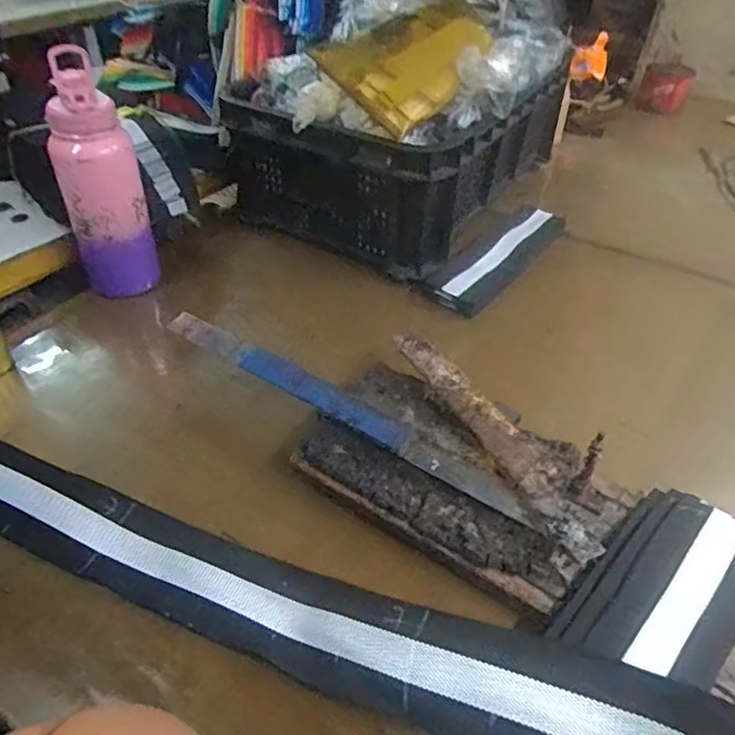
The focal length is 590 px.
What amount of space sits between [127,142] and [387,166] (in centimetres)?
31.7

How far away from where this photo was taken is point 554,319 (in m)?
0.772

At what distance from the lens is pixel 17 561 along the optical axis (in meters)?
0.520

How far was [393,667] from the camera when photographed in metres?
0.399

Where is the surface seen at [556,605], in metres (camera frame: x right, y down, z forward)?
(0.142, 0.179, 0.446)

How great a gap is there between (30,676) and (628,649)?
17.49 inches

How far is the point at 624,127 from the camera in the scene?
1.358 metres

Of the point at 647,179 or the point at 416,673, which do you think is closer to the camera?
the point at 416,673

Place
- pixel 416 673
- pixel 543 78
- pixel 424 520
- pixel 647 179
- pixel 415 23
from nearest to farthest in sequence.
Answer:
pixel 416 673 < pixel 424 520 < pixel 415 23 < pixel 543 78 < pixel 647 179

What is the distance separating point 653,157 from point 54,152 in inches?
43.41

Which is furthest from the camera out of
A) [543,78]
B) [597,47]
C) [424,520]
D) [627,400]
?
[597,47]

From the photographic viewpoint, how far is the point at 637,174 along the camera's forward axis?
3.751 ft

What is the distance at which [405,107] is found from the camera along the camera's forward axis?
0.735 m

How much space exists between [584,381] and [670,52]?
1327mm

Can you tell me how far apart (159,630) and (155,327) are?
0.517m

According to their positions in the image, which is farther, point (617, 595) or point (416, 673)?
point (617, 595)

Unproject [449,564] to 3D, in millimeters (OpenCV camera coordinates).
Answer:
(66, 159, 478)

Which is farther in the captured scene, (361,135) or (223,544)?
(361,135)

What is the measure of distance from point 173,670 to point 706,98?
1764mm

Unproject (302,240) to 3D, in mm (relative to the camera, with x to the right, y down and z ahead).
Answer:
(-98, -191, 895)

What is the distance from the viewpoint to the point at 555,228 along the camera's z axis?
92.0 cm

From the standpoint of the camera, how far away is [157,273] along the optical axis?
826mm

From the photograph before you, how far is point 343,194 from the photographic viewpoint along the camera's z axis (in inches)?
32.65
